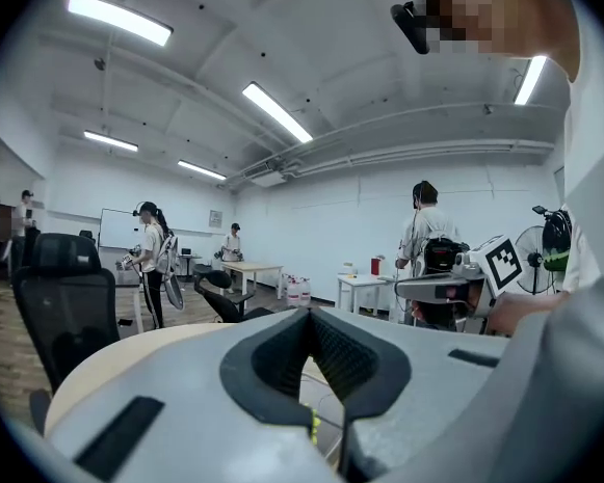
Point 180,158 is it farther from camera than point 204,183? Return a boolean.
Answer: False
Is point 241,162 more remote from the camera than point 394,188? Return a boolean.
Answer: True
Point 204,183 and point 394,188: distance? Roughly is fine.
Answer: 5.6 m
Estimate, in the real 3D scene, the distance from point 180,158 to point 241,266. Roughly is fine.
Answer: 3.7 m
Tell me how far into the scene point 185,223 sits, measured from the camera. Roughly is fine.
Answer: 4.2 m
